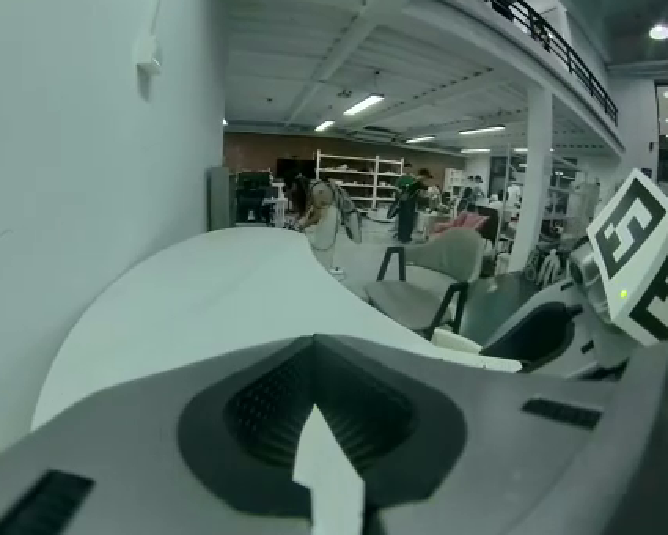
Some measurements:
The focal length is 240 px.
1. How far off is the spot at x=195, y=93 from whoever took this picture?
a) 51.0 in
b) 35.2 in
b) 35.2 in
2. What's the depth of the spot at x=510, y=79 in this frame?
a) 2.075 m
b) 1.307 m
a) 2.075 m
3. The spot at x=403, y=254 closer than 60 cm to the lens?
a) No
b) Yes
a) No
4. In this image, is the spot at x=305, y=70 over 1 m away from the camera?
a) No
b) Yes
b) Yes
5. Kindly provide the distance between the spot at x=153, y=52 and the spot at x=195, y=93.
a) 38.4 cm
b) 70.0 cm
b) 70.0 cm
